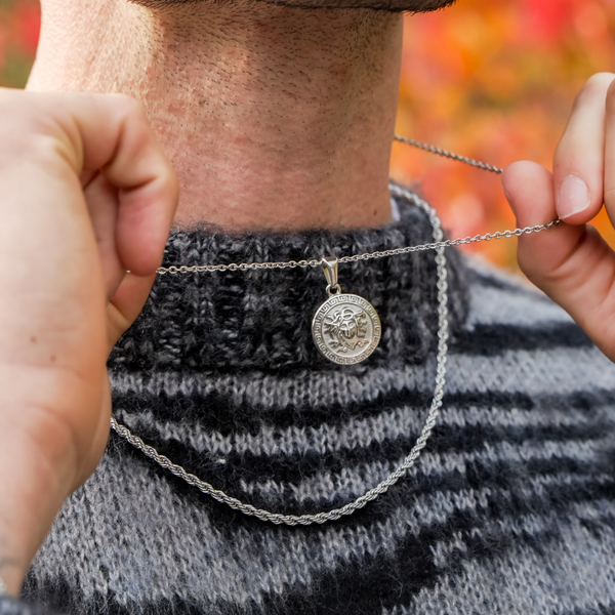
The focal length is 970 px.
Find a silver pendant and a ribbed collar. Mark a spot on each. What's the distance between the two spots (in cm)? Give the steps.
Silver pendant: pixel (344, 323), depth ≈ 30.9 cm
Ribbed collar: pixel (285, 299), depth ≈ 30.7 cm
Gap in the image plane ≈ 2.0 cm
Depth gap = 30.9 - 30.7 = 0.2 cm
Distance = √(gap in the image plane² + depth gap²) = √(2.0² + 0.2²) = 2.0 cm
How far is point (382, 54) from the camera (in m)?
0.324
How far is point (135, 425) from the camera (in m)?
0.299
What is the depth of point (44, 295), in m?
0.214
